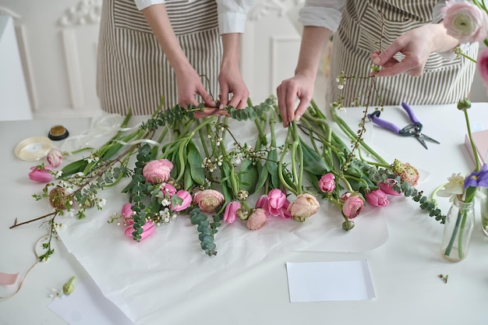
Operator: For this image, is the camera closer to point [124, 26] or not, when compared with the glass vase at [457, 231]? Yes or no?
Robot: no
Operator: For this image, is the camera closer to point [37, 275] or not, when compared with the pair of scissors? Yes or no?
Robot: yes
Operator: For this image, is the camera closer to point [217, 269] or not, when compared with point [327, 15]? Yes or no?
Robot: yes
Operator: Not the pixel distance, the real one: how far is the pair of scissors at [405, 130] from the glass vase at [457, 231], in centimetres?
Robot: 39 centimetres
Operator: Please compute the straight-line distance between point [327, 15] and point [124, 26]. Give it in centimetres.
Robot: 51 centimetres
